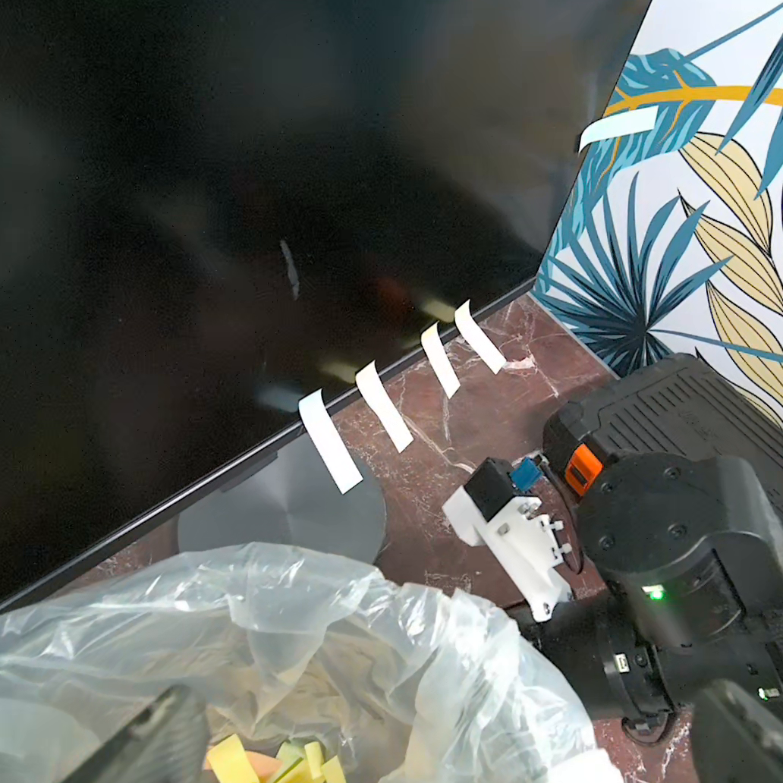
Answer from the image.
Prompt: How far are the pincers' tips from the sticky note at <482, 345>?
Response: 41.0 cm from the fingertips.

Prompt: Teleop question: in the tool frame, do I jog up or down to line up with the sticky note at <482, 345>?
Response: It's down in the gripper's frame.

